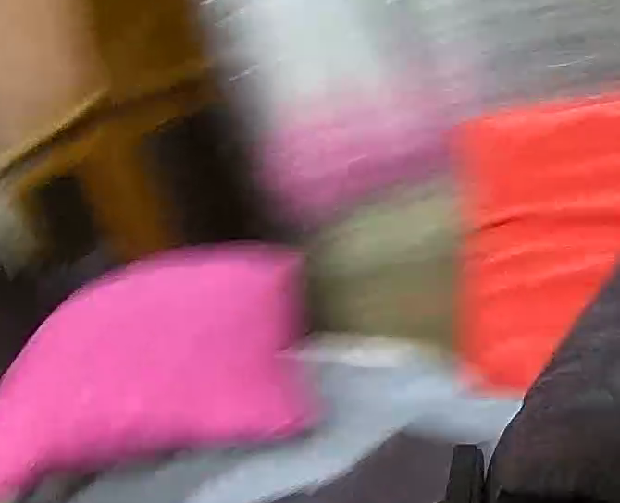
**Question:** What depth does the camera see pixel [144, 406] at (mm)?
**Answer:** approx. 544 mm

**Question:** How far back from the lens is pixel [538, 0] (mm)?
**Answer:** approx. 657 mm

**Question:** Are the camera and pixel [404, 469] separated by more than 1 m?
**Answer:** no

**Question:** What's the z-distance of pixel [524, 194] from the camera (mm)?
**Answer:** approx. 681 mm

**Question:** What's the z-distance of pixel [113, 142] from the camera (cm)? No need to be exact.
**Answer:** approx. 86 cm

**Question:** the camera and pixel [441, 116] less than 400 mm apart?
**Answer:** no

